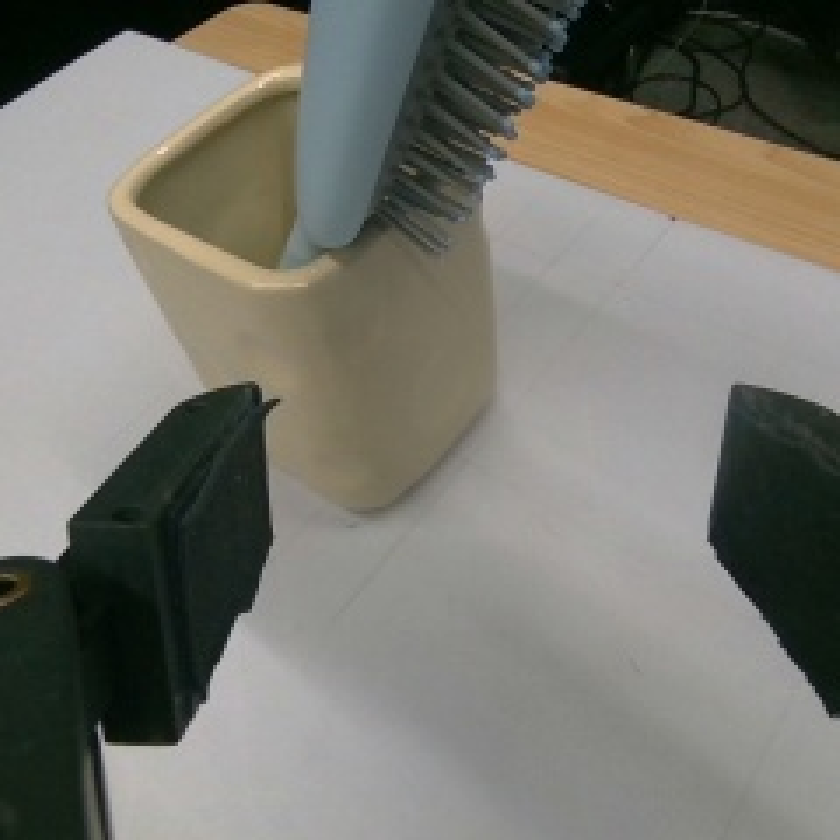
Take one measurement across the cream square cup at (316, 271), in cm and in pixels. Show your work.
True span ≈ 12.4 cm
Endpoints: (190, 125), (458, 434)
Span in the image = sqrt((458 - 190)^2 + (434 - 125)^2) = 409 px
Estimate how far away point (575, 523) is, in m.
0.245
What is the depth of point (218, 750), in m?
0.215
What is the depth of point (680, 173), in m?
0.377
